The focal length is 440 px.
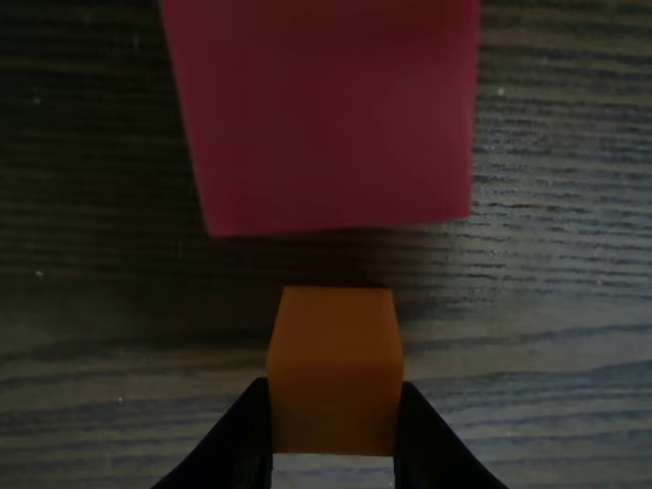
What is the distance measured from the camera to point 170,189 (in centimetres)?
9.6

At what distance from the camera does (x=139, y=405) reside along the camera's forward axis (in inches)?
4.79

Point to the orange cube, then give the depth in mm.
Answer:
(334, 359), 84 mm

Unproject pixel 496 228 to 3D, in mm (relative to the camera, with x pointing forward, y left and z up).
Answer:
(97, -38, 3)

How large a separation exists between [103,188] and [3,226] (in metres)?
0.027

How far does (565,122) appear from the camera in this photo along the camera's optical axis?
0.287ft

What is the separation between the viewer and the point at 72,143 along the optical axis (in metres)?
0.093

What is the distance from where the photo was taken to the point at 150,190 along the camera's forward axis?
9.7 centimetres

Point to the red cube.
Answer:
[321, 114]

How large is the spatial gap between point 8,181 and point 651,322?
0.153 meters

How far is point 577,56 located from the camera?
0.271ft

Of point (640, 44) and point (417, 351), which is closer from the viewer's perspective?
point (640, 44)

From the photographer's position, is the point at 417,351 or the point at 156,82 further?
the point at 417,351

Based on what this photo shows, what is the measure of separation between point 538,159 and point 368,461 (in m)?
0.094

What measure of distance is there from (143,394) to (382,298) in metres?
0.072

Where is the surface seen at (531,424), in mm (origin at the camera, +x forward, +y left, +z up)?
(119, -56, -49)

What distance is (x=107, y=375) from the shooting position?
0.386 feet

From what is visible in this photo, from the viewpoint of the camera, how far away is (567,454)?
123 millimetres
